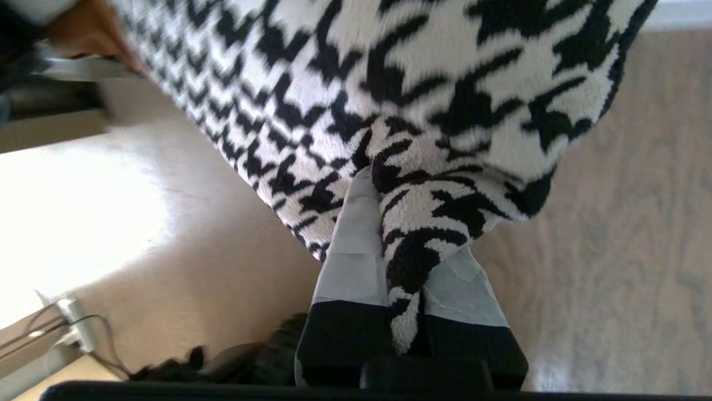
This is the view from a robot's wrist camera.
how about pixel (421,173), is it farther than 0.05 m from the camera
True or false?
True.
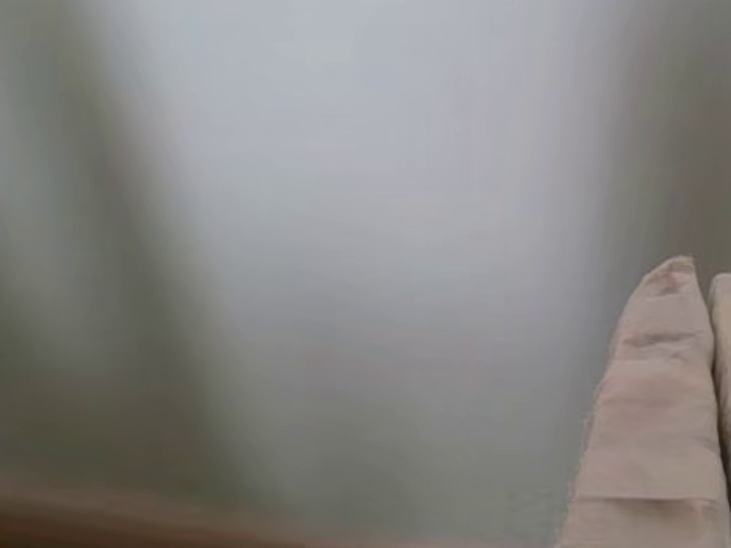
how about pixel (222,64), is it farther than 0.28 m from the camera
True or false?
True.
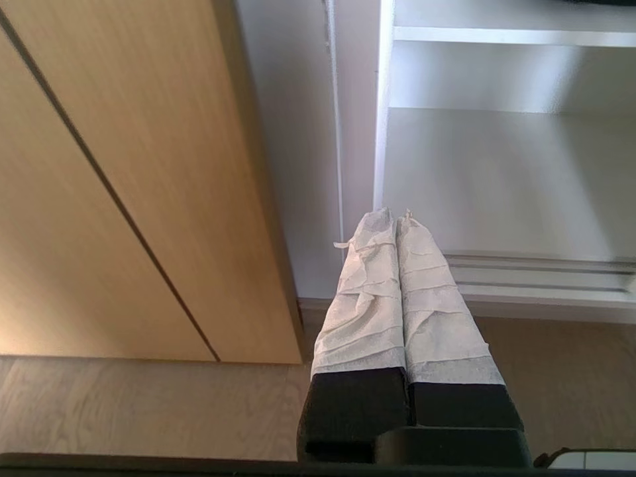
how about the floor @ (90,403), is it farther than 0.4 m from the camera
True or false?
True.
